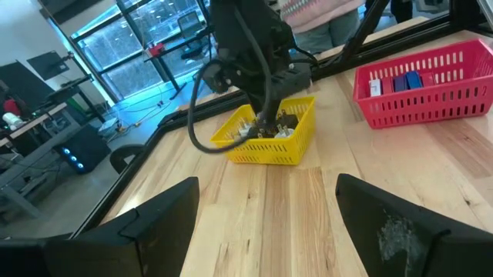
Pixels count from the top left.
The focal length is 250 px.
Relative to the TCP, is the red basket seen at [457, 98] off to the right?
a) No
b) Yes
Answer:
b)
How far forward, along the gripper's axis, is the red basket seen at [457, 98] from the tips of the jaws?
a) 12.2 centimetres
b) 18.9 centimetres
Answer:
b)
